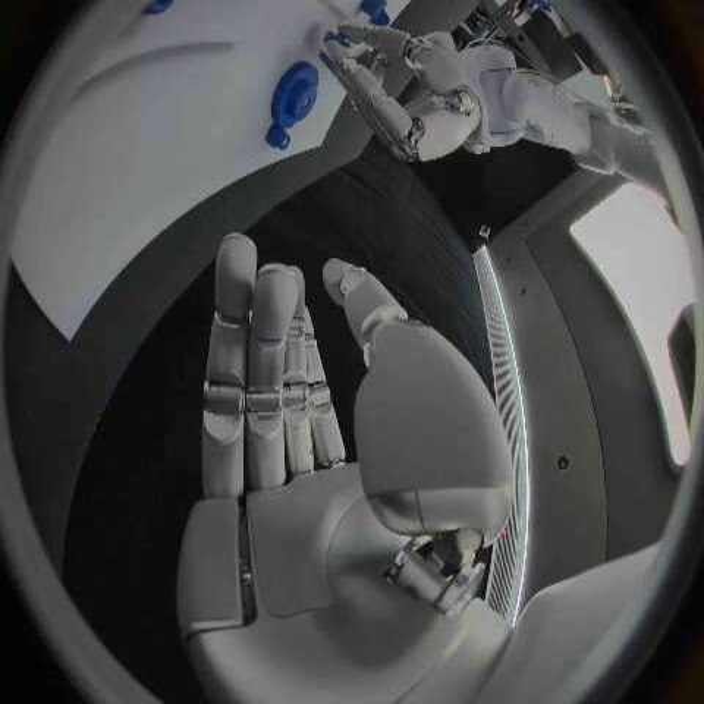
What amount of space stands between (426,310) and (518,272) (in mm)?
1660

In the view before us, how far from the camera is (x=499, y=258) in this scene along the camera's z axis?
202.8cm

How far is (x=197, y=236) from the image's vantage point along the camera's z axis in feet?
0.535

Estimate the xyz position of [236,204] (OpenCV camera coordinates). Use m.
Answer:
(-0.136, -0.146, 0.200)

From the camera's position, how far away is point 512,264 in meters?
1.789

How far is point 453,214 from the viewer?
7.378ft

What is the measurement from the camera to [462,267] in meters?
1.956

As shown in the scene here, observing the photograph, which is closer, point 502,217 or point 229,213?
point 229,213

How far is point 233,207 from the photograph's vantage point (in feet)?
0.652

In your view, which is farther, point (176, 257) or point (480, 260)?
point (480, 260)

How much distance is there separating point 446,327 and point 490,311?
1263mm

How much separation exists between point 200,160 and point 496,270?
2.891 m

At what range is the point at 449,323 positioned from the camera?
1.281 meters

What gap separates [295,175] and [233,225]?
15.3 cm

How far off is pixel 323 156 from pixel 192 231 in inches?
12.78

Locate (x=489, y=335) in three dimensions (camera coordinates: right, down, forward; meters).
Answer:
(1.585, -0.140, 1.863)

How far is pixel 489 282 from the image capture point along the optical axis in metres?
2.093

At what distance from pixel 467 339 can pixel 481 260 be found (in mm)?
1667

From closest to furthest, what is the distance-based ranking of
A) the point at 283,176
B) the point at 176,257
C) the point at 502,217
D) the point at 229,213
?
the point at 176,257 < the point at 229,213 < the point at 283,176 < the point at 502,217

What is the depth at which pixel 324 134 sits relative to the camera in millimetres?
254

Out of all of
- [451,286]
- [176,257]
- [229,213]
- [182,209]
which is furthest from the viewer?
[451,286]

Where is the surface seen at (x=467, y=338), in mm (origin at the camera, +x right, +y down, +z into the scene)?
(961, -82, 1404)

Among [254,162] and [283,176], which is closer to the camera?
[254,162]
